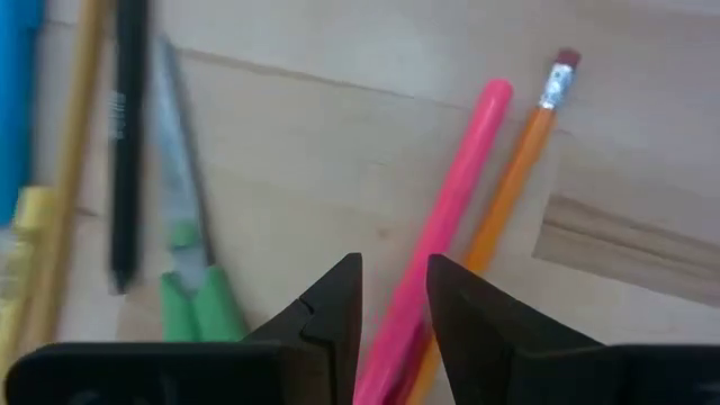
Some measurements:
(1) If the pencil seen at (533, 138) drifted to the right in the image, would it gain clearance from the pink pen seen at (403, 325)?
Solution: yes
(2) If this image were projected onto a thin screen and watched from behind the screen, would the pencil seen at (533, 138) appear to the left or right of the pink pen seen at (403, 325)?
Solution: left
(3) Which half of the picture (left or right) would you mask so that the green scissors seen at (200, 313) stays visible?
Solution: right
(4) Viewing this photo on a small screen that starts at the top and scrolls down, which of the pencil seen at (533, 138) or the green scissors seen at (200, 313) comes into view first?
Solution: the pencil
